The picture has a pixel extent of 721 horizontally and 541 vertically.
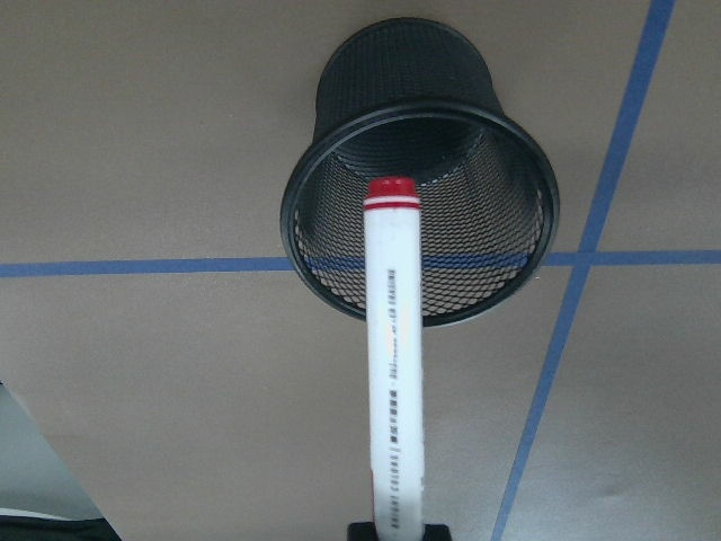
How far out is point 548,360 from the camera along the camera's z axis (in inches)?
14.18

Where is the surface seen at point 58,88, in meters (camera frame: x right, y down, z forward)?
(-0.144, -0.088, 0.248)

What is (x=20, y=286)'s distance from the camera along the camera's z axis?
0.330 m

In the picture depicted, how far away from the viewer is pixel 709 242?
0.965 ft

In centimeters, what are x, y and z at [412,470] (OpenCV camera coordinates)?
(1.3, 4.9, 12.9)

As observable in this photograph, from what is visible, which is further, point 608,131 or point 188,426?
point 188,426

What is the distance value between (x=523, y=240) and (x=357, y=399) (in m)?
0.242

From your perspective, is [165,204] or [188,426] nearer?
[165,204]

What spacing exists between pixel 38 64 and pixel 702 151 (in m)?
0.321

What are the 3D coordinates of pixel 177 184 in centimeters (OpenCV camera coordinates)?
(-9.8, -4.7, 28.0)

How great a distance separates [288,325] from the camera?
1.135 feet

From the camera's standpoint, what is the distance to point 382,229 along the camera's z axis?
0.399ft

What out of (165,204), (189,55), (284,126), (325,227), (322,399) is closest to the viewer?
(325,227)

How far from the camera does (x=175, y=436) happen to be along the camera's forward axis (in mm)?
433

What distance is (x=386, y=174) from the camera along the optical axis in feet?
0.874

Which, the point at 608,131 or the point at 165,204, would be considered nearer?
the point at 608,131

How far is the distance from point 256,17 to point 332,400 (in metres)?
0.270

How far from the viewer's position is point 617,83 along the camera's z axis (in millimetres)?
239

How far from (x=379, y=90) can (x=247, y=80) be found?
0.104 meters

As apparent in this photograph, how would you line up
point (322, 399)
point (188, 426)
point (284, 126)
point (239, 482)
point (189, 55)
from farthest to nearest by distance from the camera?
point (239, 482), point (188, 426), point (322, 399), point (284, 126), point (189, 55)

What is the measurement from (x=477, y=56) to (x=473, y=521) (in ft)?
1.472

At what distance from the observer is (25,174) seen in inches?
10.97

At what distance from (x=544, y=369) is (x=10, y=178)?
34.9 centimetres
